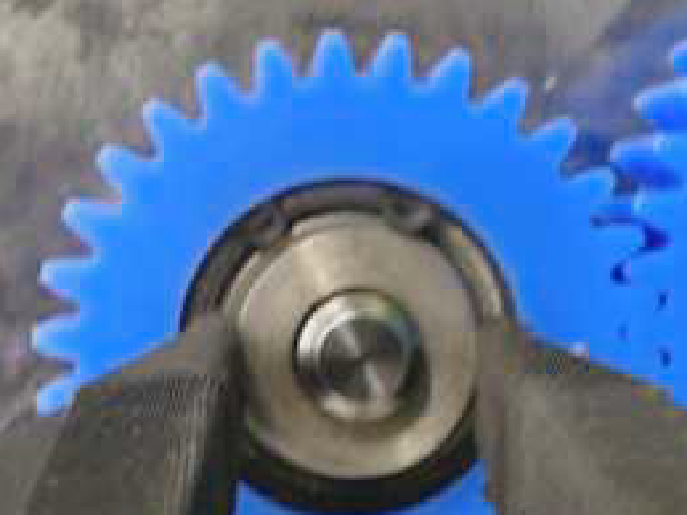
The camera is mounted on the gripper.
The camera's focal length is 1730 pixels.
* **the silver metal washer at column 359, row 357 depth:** 0.165 meters.
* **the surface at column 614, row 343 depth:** 0.175 meters.
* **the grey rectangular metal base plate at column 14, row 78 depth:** 0.207 meters.
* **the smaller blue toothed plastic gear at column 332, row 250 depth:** 0.170 meters.
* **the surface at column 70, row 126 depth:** 0.207 meters.
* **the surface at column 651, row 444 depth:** 0.114 meters.
